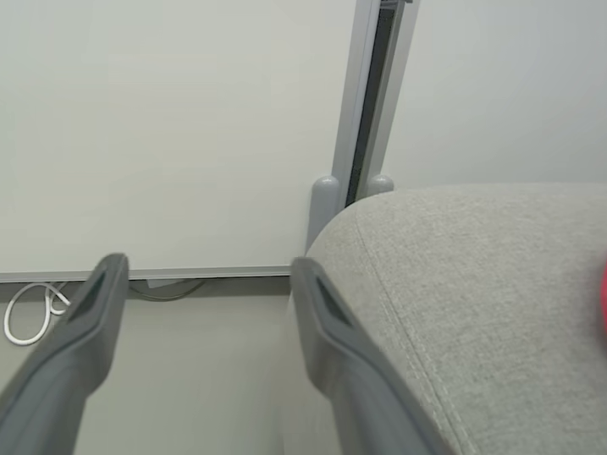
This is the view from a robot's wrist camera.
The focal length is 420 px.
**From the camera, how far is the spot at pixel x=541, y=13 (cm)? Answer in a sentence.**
The distance between the lens and the spot at pixel x=541, y=13 is 58 cm.

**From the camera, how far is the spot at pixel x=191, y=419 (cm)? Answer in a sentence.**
The distance between the lens and the spot at pixel x=191, y=419 is 52 cm.

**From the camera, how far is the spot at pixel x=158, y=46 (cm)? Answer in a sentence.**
The distance between the lens and the spot at pixel x=158, y=46 is 49 cm.

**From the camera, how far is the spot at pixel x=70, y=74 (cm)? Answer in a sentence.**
The distance between the lens and the spot at pixel x=70, y=74 is 48 cm.

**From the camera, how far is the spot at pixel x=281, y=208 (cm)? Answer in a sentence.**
The distance between the lens and the spot at pixel x=281, y=208 is 65 cm.

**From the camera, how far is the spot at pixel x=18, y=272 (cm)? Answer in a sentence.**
The distance between the lens and the spot at pixel x=18, y=272 is 61 cm.

